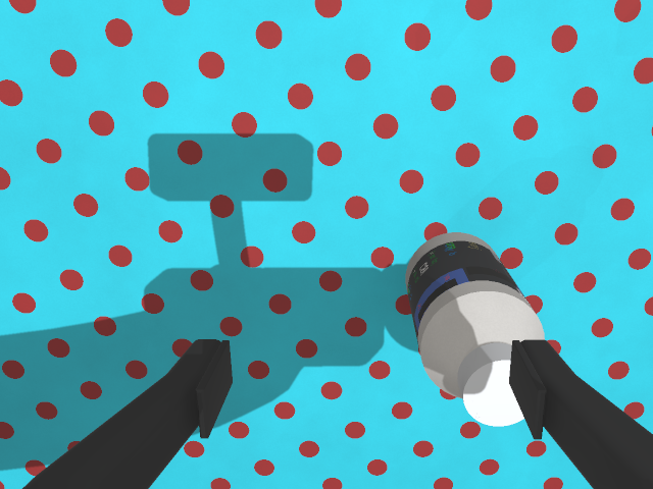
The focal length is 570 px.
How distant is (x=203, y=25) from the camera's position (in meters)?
0.283

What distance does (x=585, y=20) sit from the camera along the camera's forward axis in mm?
272

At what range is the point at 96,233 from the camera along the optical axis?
0.323 metres

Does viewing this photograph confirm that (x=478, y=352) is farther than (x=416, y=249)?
No

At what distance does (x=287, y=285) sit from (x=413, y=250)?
0.075 metres

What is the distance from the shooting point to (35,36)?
28.9 centimetres

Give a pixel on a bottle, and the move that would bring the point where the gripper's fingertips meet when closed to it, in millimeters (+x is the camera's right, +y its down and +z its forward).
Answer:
(469,323), offset (46, -1, 67)

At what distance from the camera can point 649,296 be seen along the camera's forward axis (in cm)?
32.0

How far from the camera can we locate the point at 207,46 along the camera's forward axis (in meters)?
0.286

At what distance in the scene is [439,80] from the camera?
0.937 feet

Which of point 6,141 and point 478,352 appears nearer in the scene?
point 478,352

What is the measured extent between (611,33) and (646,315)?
16.3 cm

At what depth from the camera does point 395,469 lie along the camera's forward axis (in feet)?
1.210

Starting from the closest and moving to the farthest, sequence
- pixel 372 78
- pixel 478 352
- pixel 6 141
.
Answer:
pixel 478 352 → pixel 372 78 → pixel 6 141

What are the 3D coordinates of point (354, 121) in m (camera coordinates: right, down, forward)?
(0.015, -0.064, 0.295)

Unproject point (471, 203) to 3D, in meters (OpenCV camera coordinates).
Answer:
(0.080, -0.023, 0.306)

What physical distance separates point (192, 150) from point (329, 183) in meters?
0.074

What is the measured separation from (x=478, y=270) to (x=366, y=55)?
0.396ft
